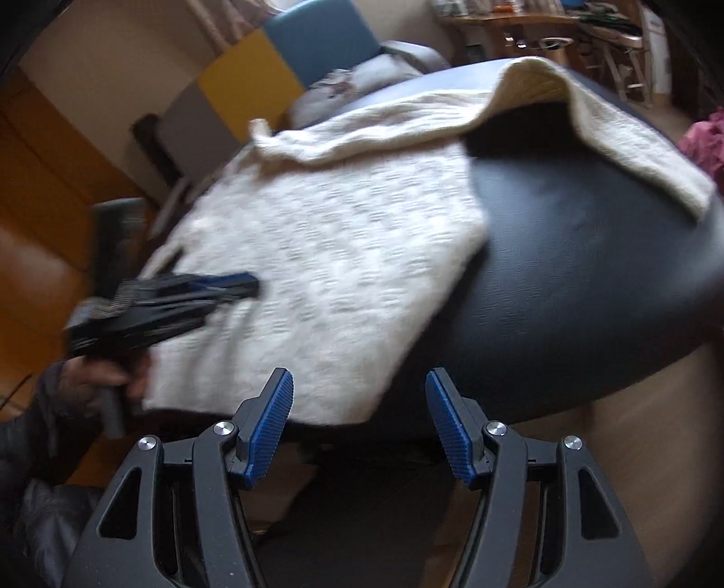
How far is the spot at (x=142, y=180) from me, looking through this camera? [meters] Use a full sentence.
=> The range from the camera to the spot at (x=142, y=180) is 1.294 m.
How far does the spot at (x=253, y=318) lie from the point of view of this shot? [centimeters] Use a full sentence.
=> The spot at (x=253, y=318) is at a depth of 21.9 cm.
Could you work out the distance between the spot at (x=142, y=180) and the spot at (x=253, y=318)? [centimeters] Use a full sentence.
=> The segment joining the spot at (x=142, y=180) and the spot at (x=253, y=318) has a length of 189.0 cm.
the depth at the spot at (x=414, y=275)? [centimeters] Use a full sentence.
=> The spot at (x=414, y=275) sits 15.7 cm from the camera.
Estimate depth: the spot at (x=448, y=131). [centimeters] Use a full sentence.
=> Along the camera's viewing axis, the spot at (x=448, y=131) is 20.8 cm out.
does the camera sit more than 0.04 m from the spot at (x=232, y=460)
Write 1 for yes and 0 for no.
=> 1
